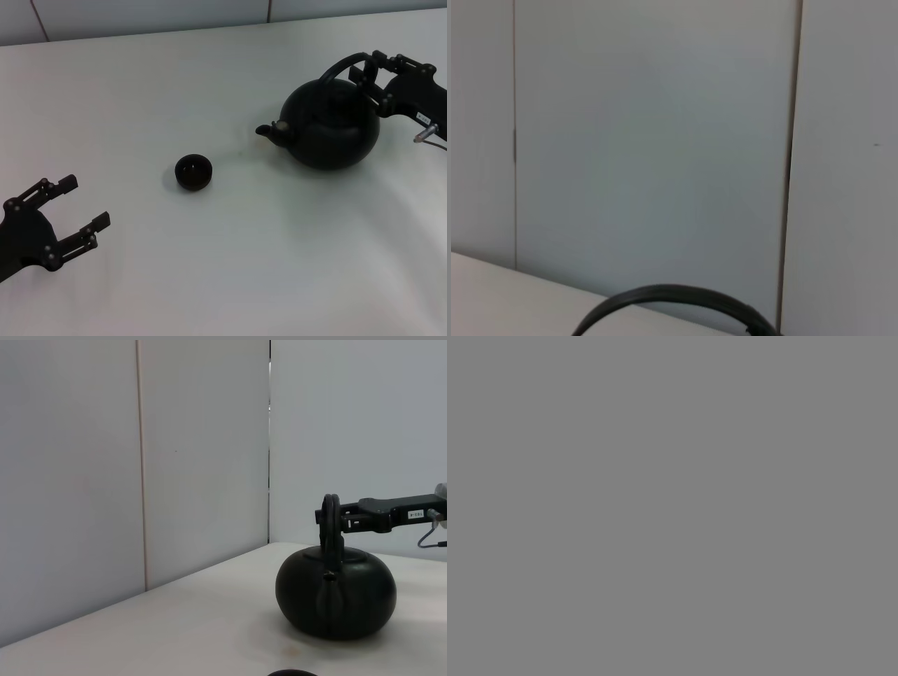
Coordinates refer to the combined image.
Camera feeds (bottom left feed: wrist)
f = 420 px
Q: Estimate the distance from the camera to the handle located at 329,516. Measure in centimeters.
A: 45.3 cm
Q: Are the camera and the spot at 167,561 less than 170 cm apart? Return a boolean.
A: true
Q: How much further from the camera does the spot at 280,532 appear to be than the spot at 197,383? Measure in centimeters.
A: 25.8 cm
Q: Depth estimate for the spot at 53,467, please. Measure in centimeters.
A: 51.4 cm
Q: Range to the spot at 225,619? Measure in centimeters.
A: 53.8 cm
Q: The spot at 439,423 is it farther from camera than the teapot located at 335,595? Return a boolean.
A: true
